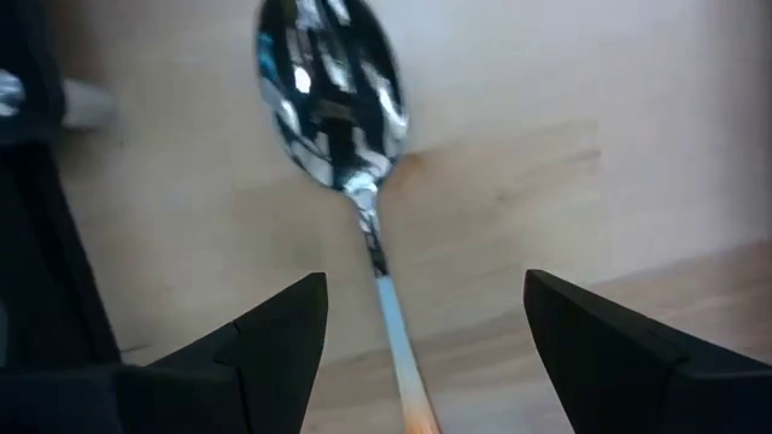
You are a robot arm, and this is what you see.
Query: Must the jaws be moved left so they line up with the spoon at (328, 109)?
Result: Yes
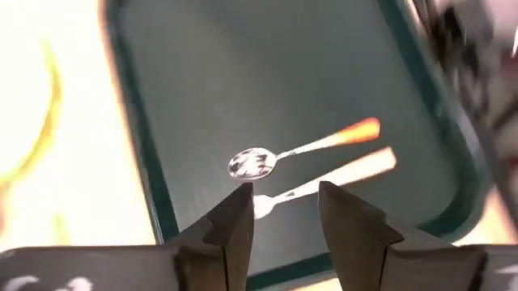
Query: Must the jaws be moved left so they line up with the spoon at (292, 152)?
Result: No
